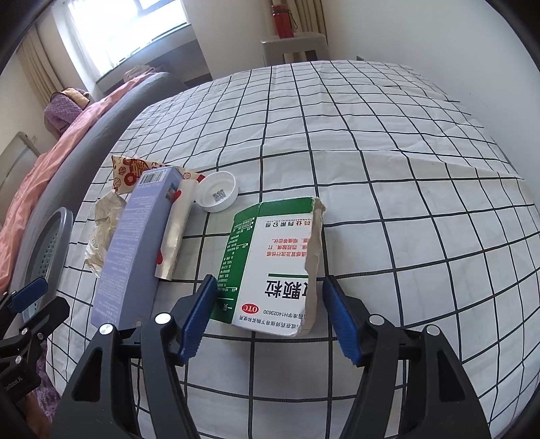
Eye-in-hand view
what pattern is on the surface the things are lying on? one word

checked

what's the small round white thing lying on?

the checked cloth

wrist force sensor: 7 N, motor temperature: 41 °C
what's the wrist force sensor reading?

7 N

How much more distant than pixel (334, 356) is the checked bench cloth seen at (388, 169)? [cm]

~6.0 cm

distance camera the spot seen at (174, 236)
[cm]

~14.9 cm

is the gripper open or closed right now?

the gripper is open.

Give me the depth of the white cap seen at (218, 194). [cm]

~18.4 cm

